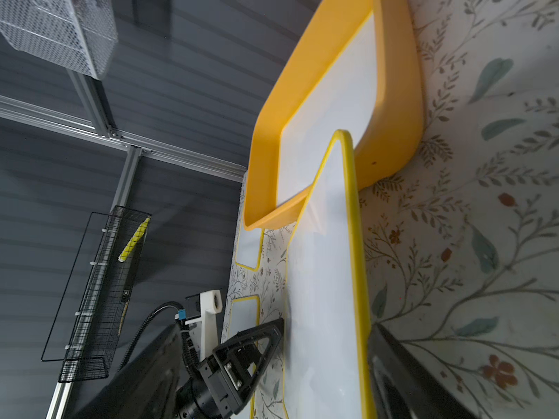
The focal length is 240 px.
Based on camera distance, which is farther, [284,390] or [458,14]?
[284,390]

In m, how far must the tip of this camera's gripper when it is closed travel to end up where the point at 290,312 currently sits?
0.220

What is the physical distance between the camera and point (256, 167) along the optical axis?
492 millimetres

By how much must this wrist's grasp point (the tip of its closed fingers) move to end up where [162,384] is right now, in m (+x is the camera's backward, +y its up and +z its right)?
(0.011, -0.010, -0.042)

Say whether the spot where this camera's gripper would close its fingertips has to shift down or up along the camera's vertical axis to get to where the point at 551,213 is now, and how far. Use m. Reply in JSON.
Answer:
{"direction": "up", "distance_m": 0.047}

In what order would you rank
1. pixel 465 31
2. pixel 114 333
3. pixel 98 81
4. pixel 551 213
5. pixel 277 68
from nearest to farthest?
pixel 551 213 → pixel 465 31 → pixel 277 68 → pixel 98 81 → pixel 114 333

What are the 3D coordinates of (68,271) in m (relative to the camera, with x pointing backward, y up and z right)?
(-0.623, -0.154, -0.565)

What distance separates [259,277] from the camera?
0.515 meters

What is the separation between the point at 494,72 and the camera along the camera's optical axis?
0.568 ft

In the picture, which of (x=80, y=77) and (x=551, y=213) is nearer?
(x=551, y=213)

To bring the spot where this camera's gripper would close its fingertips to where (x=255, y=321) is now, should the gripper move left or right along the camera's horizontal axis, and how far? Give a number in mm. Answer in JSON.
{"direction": "left", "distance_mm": 49}

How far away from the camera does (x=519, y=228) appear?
145 millimetres

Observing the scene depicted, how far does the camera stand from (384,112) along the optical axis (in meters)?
0.180

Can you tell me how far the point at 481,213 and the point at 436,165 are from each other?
53mm

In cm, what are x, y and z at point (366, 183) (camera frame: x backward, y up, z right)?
(-25.1, 2.6, 9.3)

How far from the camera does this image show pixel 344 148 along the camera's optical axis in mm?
133

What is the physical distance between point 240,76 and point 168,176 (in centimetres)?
45.1

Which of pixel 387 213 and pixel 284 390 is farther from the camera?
pixel 284 390

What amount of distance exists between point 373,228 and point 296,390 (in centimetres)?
18.1

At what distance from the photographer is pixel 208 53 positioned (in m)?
0.454

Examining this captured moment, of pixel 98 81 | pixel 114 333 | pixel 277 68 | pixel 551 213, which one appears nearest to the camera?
pixel 551 213

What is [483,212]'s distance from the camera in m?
0.163

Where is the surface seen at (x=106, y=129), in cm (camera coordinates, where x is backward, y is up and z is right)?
(-68.6, 22.3, -51.4)

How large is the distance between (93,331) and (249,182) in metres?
0.562

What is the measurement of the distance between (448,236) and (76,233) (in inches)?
33.12

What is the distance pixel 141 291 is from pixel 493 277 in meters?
0.795

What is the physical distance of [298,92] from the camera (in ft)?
1.411
